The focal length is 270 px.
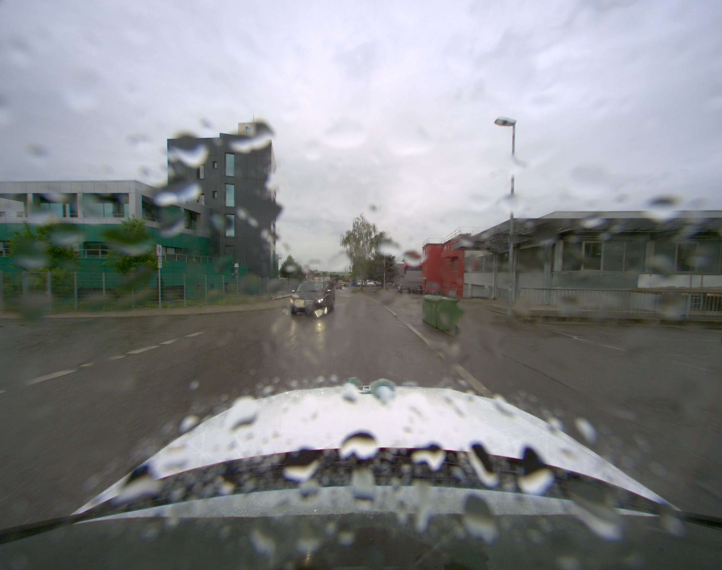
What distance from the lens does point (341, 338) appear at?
7831 mm

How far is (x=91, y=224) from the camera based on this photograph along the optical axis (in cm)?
2674

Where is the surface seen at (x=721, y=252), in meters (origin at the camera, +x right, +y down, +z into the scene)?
(21.92, -1.90, 16.66)

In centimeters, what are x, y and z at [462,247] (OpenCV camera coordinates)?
(973, -363, 2717)

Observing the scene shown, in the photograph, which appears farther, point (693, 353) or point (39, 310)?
point (39, 310)

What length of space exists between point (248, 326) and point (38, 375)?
226 inches

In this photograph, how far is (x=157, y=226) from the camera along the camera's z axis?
1137 inches

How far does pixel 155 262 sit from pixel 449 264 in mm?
40267

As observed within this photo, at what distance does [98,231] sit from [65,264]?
1187 centimetres

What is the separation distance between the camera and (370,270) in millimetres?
51507

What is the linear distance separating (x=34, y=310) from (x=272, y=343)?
55.7ft

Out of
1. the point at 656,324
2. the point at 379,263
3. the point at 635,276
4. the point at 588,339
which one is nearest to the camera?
the point at 588,339

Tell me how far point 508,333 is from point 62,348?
12.1 meters

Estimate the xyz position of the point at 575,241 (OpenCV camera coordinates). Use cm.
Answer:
(1352, -268, 1744)

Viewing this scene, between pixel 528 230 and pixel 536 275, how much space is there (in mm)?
4691

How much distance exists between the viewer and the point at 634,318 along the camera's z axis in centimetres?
1071

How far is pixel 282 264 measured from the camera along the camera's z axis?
6597 cm

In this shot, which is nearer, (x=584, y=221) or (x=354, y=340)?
(x=354, y=340)

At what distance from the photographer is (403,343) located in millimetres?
7093

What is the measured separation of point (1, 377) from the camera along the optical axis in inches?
184

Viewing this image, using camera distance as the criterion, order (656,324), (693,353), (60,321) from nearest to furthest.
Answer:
(693,353)
(656,324)
(60,321)

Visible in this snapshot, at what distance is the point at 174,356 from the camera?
5.92 m

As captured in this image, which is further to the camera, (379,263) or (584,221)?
(379,263)
